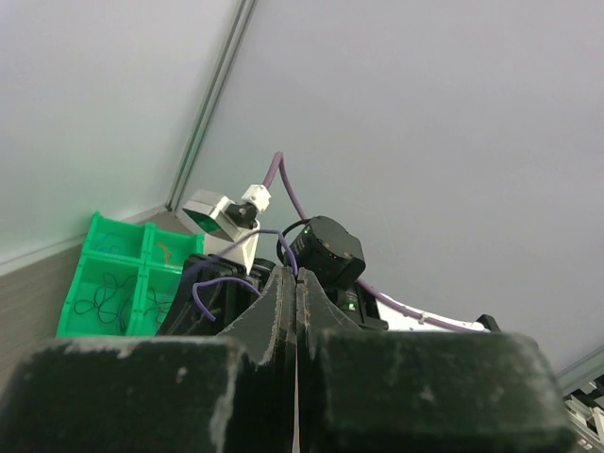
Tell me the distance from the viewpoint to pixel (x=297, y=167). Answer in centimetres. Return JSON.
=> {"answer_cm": 88.6}
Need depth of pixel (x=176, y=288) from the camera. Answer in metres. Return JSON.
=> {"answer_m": 0.838}
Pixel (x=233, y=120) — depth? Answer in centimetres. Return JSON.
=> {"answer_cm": 92.9}
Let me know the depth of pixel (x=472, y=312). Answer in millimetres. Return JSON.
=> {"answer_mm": 796}
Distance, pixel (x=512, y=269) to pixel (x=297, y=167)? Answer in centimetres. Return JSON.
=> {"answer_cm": 51.0}
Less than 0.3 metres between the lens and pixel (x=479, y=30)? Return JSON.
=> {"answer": false}
